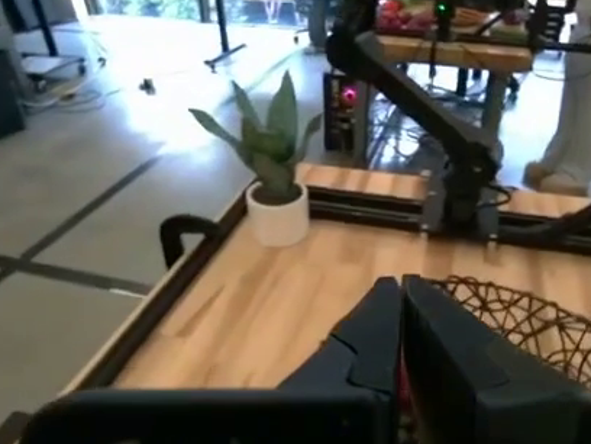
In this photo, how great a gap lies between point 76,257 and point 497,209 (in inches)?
77.45

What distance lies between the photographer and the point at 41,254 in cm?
225.0

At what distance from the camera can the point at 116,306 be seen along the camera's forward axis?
75.58 inches

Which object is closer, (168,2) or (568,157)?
(568,157)

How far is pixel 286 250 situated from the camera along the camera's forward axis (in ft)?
2.446

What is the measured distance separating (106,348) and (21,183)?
2620mm

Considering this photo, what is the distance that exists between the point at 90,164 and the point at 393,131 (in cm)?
185.0

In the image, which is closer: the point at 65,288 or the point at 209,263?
the point at 209,263

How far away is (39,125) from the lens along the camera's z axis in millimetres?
3534

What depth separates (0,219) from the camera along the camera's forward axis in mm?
2523

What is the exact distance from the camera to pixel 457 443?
66 mm

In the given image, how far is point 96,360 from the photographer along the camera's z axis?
1.868 feet

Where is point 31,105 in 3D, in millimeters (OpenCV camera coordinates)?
(-1964, -878, 3760)

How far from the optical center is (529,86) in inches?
152.44

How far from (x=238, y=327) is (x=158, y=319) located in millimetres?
104

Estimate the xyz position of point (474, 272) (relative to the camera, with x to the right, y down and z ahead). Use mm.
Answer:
(266, 74, 671)

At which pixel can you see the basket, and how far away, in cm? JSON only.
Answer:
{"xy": [541, 334], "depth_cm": 47.3}
